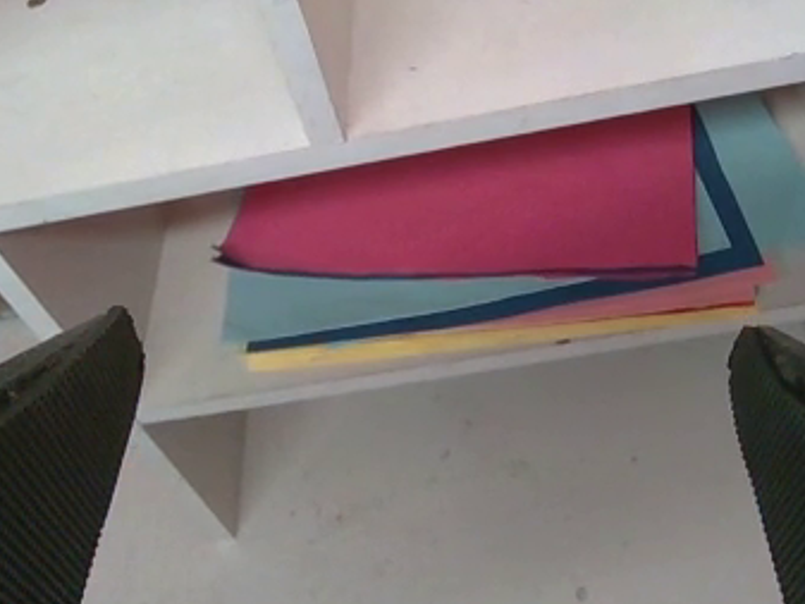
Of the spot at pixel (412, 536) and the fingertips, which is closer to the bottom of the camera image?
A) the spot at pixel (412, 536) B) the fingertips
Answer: A) the spot at pixel (412, 536)
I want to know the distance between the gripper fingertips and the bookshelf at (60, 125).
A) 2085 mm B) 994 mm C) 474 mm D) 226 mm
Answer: D) 226 mm
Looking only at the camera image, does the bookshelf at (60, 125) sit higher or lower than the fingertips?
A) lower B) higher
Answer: B) higher
